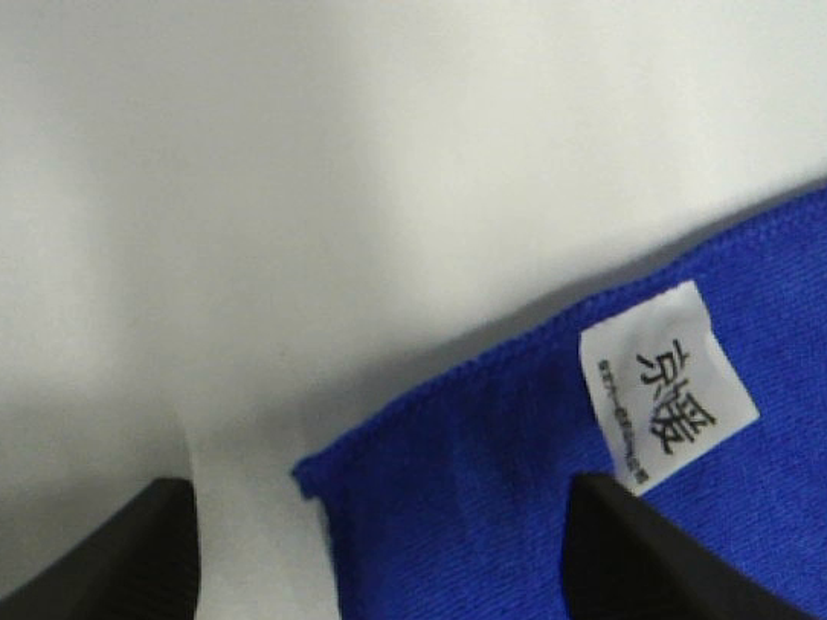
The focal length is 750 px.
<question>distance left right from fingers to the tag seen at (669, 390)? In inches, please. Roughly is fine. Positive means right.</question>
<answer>2</answer>
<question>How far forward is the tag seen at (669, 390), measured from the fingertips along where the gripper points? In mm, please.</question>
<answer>20</answer>
